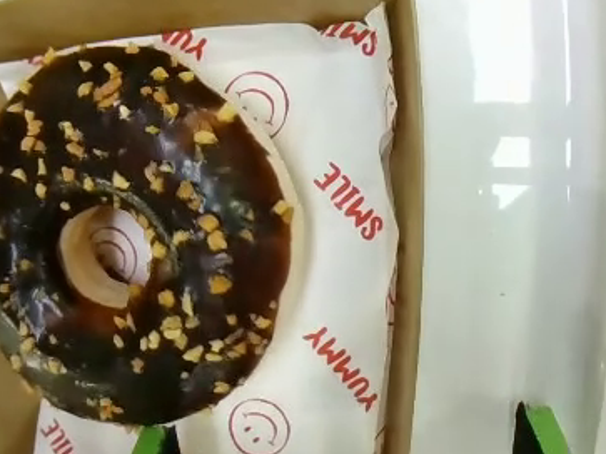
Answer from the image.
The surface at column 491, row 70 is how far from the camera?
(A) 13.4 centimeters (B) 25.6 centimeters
A

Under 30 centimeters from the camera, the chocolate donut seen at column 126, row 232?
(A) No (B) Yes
B

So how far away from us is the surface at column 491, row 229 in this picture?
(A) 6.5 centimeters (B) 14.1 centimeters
B

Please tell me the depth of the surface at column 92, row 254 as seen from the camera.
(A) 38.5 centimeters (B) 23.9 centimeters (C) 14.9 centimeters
C

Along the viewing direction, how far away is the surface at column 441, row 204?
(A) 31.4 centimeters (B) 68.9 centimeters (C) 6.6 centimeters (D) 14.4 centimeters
D

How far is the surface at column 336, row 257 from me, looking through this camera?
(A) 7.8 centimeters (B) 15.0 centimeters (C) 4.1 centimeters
B

